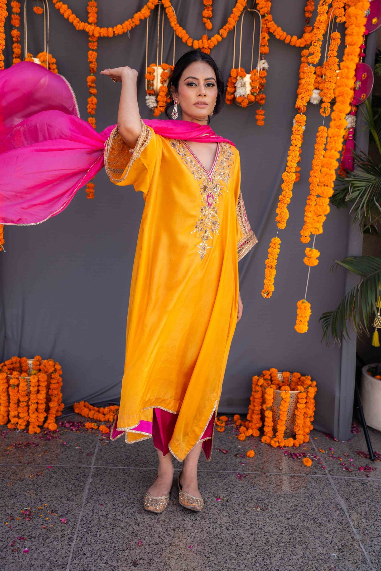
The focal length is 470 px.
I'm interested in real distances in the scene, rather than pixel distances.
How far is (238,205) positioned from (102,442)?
1461mm

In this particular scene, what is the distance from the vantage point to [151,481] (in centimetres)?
220

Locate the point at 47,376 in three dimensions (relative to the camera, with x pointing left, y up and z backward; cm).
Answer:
(83, -53, -272)

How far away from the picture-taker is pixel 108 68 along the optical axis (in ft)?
8.95

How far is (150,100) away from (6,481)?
206cm

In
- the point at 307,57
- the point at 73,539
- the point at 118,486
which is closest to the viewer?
the point at 73,539

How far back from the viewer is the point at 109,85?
2697mm

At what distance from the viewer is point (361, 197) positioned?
8.00 ft

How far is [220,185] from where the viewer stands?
6.22 ft

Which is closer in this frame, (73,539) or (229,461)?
(73,539)

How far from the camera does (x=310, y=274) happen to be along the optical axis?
9.20ft

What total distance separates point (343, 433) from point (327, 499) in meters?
0.64

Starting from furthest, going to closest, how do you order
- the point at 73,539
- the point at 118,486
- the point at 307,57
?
the point at 307,57 > the point at 118,486 > the point at 73,539

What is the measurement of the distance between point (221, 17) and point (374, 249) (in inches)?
69.1

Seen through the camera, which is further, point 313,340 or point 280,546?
point 313,340

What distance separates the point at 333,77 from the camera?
1783 millimetres

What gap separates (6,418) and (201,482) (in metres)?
1.20

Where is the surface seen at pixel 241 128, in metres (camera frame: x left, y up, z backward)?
(-0.30, 0.93, -2.75)

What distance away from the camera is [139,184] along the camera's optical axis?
1.84 meters

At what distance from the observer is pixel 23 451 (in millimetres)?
2402

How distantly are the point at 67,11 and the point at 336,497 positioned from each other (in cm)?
285

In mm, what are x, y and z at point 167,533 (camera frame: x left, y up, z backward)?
(90, -978, -1844)
